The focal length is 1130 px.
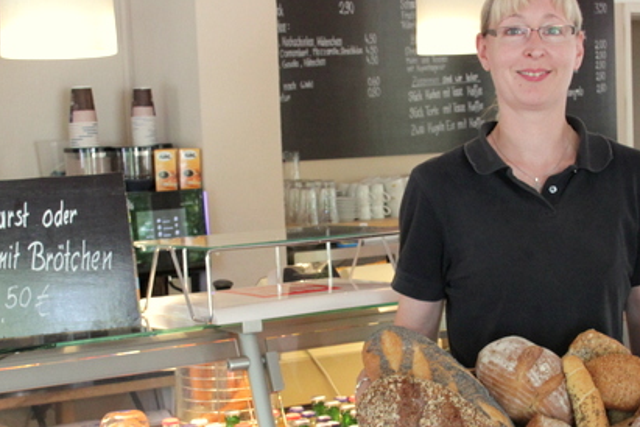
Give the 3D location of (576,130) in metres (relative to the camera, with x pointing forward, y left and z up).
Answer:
(1.98, -0.45, 0.15)

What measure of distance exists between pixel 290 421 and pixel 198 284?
2391 mm

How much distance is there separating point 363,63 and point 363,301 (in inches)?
122

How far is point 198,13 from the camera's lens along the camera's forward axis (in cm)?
431

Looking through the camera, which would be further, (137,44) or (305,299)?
(137,44)

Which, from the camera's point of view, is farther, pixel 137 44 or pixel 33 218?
pixel 137 44

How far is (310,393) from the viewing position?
2.15 metres

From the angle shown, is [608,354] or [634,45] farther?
[634,45]

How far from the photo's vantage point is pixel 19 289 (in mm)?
1783

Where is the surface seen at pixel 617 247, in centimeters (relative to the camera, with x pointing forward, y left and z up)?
(191, -51, -6)

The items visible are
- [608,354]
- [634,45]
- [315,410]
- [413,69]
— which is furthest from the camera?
[634,45]

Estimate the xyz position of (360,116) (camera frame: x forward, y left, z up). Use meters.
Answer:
(5.15, -0.19, 0.44)

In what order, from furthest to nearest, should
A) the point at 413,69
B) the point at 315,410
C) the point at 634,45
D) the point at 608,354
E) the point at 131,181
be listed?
the point at 634,45
the point at 413,69
the point at 131,181
the point at 315,410
the point at 608,354

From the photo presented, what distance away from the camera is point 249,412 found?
2.08 meters

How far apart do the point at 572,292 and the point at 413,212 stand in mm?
303

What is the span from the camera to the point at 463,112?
5454 mm

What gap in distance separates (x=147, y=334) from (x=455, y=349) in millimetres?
540

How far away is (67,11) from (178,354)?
0.86m

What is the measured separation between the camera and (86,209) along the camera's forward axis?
181 centimetres

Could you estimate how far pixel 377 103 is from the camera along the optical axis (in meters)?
5.20

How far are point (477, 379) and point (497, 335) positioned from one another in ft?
0.59

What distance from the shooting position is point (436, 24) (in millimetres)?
3103

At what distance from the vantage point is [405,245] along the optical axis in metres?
1.94
